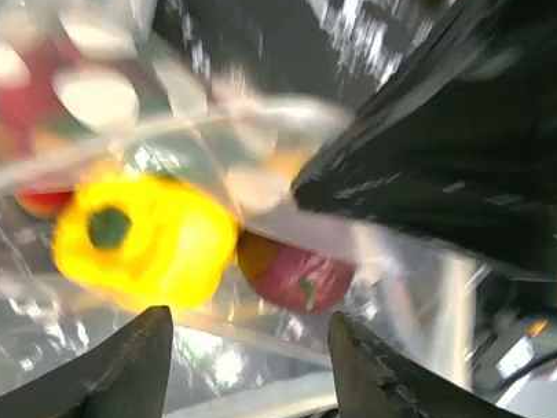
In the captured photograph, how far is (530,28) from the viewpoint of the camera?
10.2cm

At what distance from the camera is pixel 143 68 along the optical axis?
0.206 metres

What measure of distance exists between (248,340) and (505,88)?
306mm

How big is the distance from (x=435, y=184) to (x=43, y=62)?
14.1cm

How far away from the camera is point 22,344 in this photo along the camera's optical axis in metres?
0.321

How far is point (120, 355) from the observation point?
0.101m

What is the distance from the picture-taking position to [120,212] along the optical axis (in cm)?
22.9

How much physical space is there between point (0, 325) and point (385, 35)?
1.137 feet

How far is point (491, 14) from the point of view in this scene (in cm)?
10.5

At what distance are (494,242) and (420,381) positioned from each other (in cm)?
6.7

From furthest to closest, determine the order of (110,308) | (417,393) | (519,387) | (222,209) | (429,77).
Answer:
(519,387), (110,308), (222,209), (429,77), (417,393)

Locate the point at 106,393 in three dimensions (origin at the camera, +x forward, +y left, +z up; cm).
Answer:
(8.3, 2.8, -3.0)

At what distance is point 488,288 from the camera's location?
0.477m

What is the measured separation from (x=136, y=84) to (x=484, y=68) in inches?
5.06

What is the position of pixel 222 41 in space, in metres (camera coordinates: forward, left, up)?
(0.374, 0.039, 0.113)

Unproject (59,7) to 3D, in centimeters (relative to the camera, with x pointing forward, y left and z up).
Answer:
(32.3, 13.0, 11.9)

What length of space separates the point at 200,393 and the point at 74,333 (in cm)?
9.9

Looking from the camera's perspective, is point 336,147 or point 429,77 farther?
point 336,147

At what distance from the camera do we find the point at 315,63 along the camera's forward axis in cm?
40.6

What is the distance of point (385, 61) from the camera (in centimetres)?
43.3

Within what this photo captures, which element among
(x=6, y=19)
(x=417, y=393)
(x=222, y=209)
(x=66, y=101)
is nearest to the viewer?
(x=417, y=393)

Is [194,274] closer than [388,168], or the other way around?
[388,168]

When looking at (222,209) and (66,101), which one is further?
(222,209)
